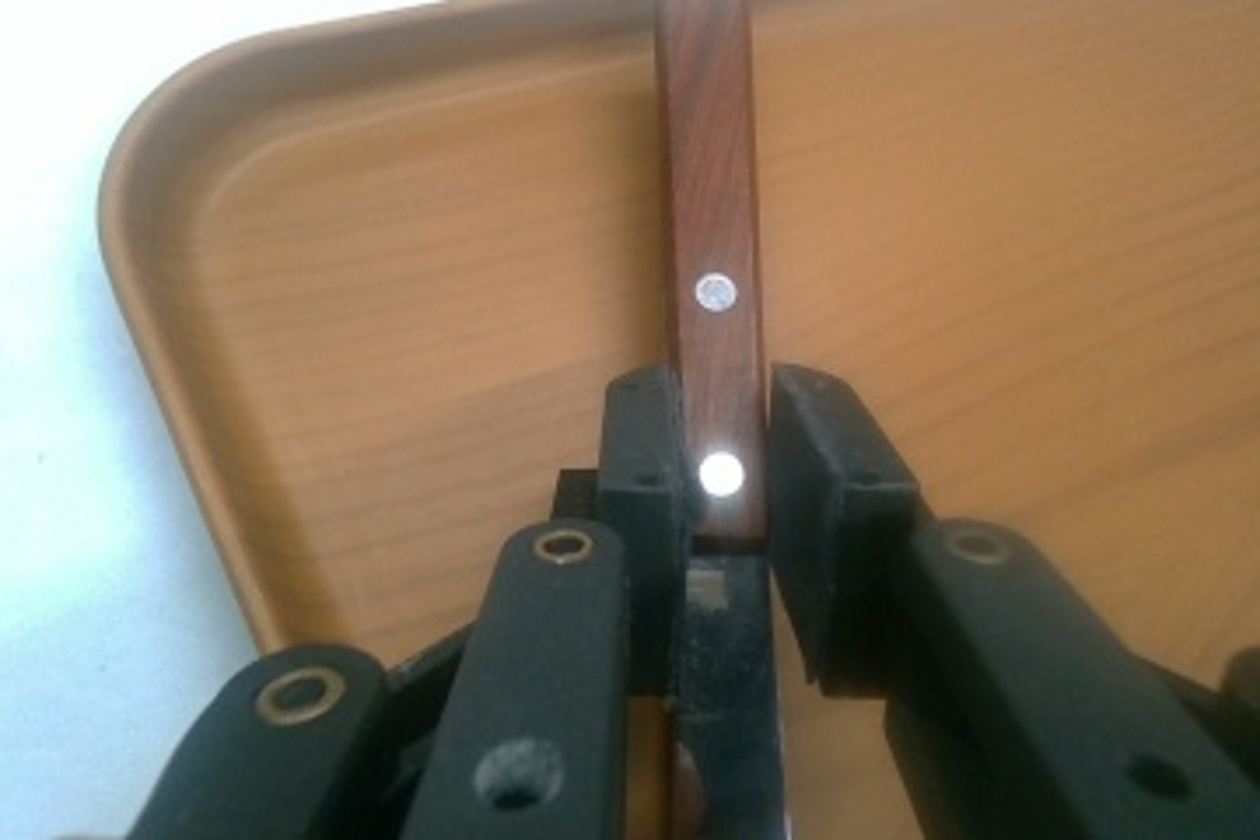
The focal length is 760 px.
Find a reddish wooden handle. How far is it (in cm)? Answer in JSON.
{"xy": [701, 43], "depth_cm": 11.0}
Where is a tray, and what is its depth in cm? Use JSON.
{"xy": [1072, 180], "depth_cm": 17.6}
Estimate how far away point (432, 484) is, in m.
0.114
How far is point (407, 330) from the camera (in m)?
0.121
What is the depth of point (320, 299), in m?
0.118
